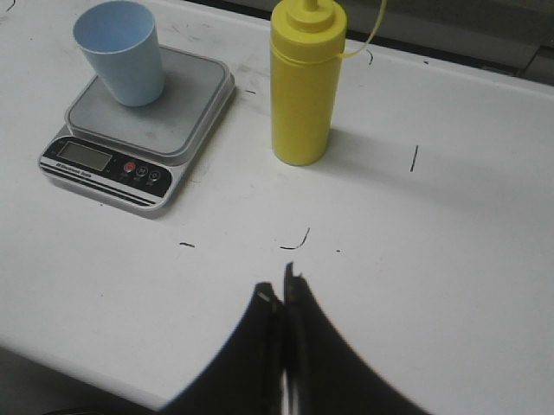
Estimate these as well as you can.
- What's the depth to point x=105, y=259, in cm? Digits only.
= 40.9
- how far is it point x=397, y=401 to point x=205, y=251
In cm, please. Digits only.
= 36.1
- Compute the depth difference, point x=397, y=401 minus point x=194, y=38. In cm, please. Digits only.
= -50.8
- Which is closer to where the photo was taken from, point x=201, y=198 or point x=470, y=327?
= point x=470, y=327
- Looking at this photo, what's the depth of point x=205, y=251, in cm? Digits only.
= 41.4
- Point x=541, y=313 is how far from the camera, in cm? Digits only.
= 38.5
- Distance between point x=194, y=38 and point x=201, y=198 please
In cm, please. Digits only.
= 25.0
